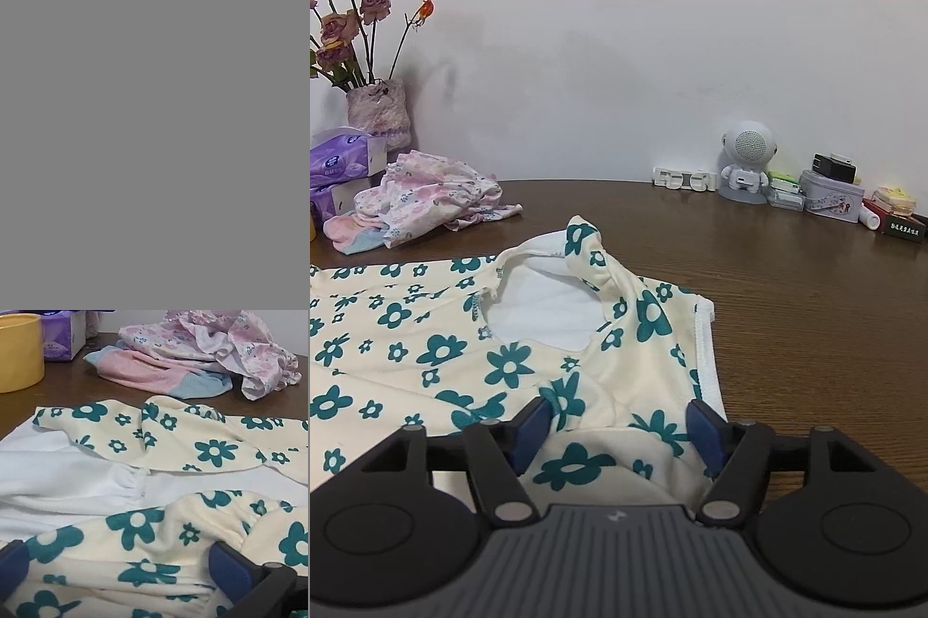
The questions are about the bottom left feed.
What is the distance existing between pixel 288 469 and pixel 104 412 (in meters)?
0.15

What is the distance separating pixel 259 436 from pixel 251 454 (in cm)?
3.6

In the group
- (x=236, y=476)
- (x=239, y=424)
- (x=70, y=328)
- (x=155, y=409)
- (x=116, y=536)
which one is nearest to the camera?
(x=116, y=536)

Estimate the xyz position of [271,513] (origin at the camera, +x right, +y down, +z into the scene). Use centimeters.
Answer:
(6.6, 2.7, 17.3)

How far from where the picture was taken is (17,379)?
0.33 meters

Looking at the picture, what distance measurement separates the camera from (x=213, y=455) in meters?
0.24

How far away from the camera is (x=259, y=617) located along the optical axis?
71 millimetres

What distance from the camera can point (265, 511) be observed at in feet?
0.57

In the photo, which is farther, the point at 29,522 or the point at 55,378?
the point at 55,378

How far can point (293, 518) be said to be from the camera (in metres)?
0.17

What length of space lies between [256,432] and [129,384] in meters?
0.15

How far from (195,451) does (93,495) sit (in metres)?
0.09

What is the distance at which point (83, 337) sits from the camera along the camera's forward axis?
473 millimetres

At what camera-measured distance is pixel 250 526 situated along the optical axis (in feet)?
0.55

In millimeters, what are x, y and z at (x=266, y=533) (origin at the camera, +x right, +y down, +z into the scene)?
(61, 36, 164)

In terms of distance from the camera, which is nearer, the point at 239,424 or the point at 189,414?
the point at 189,414

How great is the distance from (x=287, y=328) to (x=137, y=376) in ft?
1.48

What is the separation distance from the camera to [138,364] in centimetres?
37.6

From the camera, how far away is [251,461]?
0.24 m

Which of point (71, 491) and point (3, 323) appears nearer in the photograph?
point (71, 491)

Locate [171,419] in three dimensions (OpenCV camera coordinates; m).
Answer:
(0.014, -0.035, 0.255)

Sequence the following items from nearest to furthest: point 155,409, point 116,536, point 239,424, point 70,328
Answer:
point 116,536, point 155,409, point 239,424, point 70,328

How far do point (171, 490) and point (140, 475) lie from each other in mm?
22
